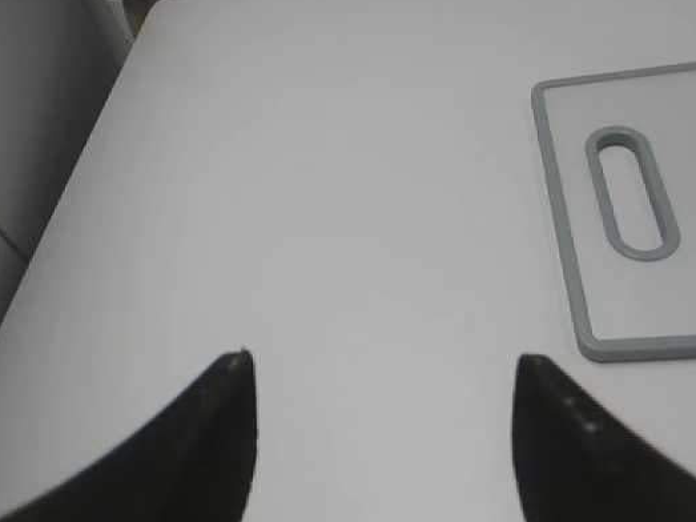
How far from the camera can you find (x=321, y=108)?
0.525 metres

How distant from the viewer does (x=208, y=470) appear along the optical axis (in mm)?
95

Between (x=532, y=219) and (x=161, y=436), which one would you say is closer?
(x=161, y=436)

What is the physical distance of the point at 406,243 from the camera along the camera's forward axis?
0.425 metres

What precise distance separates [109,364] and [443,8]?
40.2 centimetres

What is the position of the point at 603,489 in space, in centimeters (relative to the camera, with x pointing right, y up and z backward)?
(3.0, -2.6, -7.7)

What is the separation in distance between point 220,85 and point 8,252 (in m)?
0.215

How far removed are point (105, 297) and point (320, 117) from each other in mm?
209

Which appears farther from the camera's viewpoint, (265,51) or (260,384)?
(265,51)

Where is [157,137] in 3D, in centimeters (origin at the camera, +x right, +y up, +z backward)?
(-15.8, 10.3, -54.7)

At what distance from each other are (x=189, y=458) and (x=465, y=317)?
1.016 ft

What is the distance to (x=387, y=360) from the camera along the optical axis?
0.377 metres

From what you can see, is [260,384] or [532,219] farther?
[532,219]

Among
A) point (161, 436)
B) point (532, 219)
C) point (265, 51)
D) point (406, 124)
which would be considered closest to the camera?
point (161, 436)

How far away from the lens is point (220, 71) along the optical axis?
58.5 centimetres

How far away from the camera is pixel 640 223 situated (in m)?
0.395

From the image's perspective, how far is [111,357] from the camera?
1.383ft

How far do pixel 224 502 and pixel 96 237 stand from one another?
0.424 meters

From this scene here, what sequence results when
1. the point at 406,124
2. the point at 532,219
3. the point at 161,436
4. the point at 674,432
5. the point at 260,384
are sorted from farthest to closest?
the point at 406,124 > the point at 532,219 > the point at 260,384 > the point at 674,432 > the point at 161,436

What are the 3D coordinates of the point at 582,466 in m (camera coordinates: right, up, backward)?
(0.030, -0.026, -0.085)

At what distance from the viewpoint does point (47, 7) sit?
0.577 meters

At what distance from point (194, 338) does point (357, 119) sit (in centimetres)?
21.1

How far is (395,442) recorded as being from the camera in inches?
13.73
